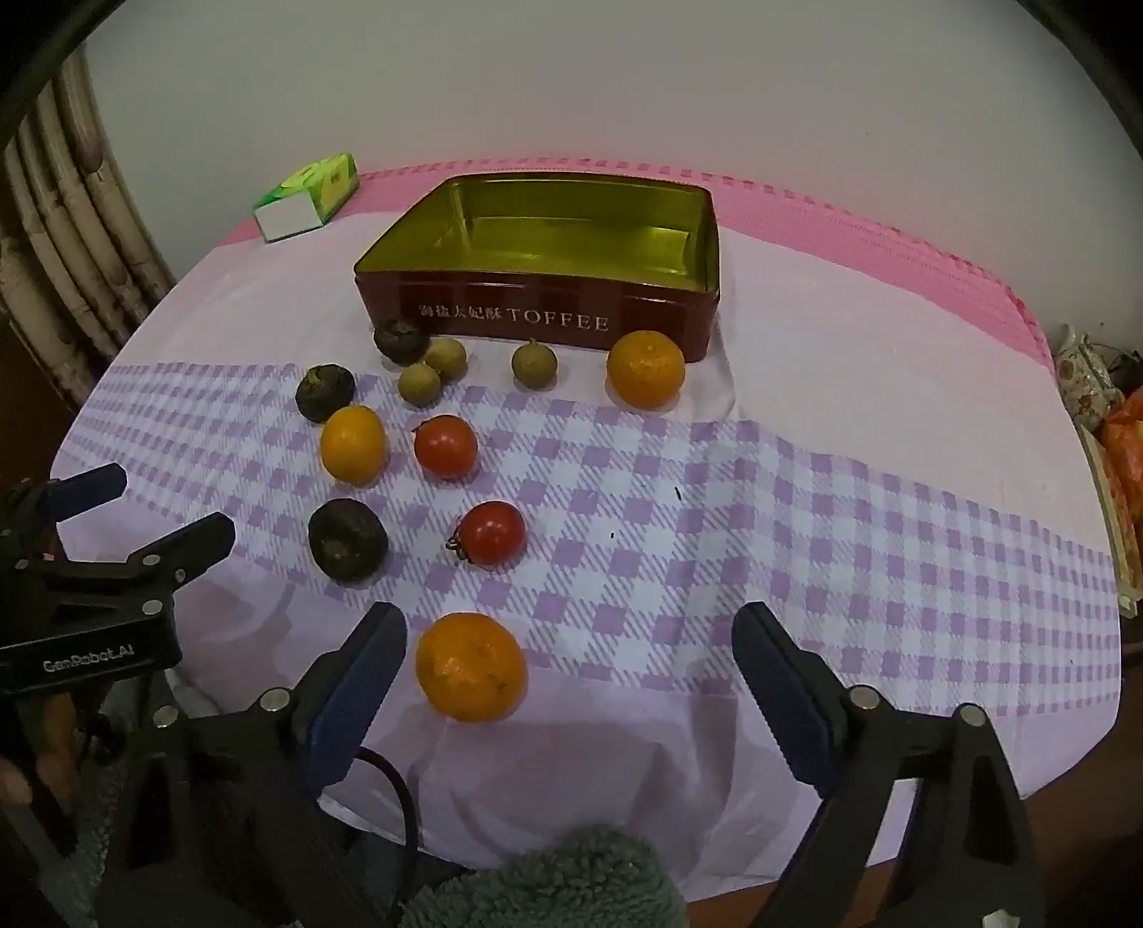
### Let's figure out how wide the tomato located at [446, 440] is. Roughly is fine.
3 cm.

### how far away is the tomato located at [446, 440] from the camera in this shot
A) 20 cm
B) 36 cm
A

